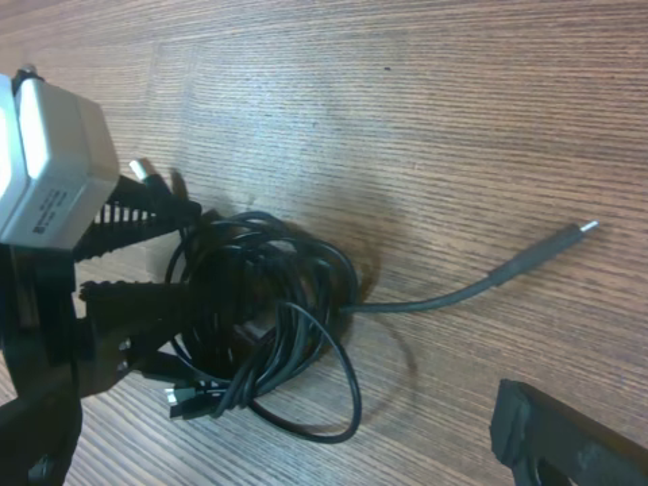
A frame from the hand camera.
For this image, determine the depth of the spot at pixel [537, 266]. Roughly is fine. About 176 mm.
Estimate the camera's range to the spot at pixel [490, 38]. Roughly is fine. About 189 mm.
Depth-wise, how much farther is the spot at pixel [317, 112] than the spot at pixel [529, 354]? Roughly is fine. About 48 mm.
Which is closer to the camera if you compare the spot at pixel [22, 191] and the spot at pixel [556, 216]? The spot at pixel [22, 191].
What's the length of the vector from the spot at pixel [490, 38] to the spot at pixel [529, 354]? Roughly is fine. About 131 mm.
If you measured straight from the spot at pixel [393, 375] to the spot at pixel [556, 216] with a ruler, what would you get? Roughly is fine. About 94 mm.
